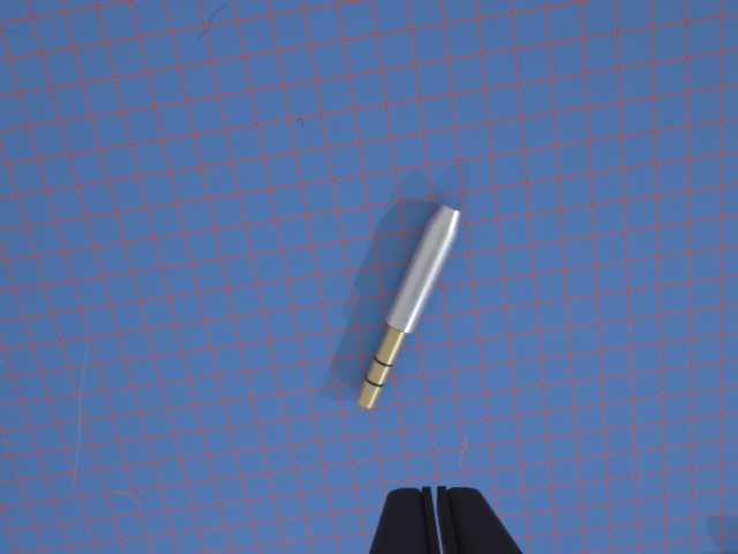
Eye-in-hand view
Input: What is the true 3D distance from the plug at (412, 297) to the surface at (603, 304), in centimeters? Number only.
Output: 6.3
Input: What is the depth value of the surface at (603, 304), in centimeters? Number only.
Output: 19.8
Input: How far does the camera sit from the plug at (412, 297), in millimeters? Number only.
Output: 188
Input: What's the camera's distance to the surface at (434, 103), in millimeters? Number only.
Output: 182
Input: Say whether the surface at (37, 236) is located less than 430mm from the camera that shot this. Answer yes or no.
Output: Yes.
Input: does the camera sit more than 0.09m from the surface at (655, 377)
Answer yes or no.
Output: Yes.
